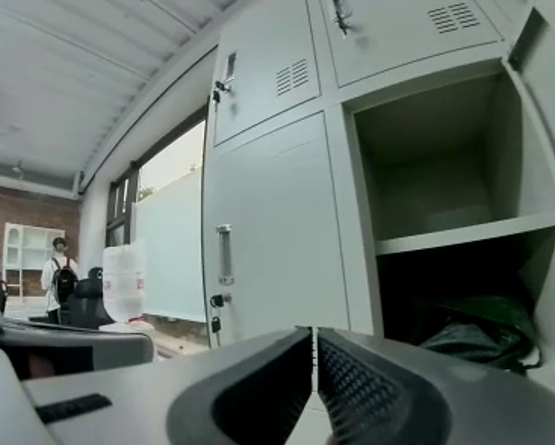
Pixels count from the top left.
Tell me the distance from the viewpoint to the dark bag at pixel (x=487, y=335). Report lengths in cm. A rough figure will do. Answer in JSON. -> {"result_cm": 22}
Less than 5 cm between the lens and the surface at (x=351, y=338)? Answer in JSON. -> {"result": false}
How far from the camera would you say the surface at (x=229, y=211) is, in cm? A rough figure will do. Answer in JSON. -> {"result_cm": 43}
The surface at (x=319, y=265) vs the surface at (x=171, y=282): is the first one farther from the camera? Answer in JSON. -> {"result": false}
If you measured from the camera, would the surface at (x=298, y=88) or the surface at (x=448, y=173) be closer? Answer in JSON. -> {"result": "surface at (x=298, y=88)"}
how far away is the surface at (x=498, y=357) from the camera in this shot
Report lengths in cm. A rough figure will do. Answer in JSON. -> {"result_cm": 20}
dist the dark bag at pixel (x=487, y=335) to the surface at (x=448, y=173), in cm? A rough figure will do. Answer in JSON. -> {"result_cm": 47}
